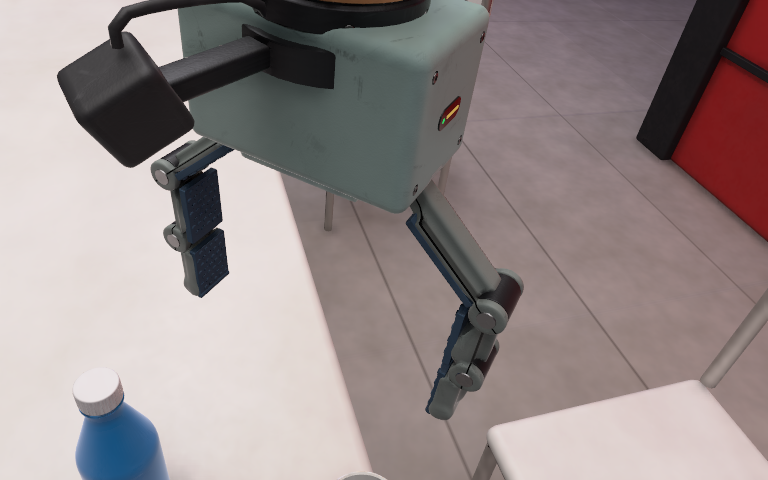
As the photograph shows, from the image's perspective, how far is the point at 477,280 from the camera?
23.5cm

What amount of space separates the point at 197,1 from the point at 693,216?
251.4cm

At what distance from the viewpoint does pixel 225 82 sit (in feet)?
0.584

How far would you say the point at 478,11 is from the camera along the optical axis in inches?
7.98

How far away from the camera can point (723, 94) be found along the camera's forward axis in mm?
2341

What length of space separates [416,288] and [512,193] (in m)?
0.699

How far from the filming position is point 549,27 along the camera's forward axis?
3.811m

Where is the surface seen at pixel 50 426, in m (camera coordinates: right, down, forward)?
(-0.333, 0.186, 0.588)

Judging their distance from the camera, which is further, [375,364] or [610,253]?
[610,253]

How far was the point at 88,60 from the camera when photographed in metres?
0.157

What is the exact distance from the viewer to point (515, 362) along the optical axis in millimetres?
1667

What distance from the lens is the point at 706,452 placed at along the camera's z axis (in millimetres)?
951

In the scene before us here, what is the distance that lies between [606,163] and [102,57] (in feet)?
8.678

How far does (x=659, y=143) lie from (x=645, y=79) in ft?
2.915

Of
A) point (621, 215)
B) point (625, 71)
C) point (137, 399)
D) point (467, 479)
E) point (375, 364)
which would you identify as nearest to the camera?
point (137, 399)

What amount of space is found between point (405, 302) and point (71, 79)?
1667mm

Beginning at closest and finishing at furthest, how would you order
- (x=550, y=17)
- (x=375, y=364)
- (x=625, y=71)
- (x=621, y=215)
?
(x=375, y=364) → (x=621, y=215) → (x=625, y=71) → (x=550, y=17)

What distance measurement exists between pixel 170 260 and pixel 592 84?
2930mm

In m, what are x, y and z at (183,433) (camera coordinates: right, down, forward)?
(-0.204, 0.197, 0.598)

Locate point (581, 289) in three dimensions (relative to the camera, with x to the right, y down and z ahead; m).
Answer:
(0.648, 0.162, 1.931)

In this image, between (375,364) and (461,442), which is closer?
(461,442)

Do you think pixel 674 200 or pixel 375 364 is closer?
pixel 375 364

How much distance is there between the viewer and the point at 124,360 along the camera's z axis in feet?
2.155
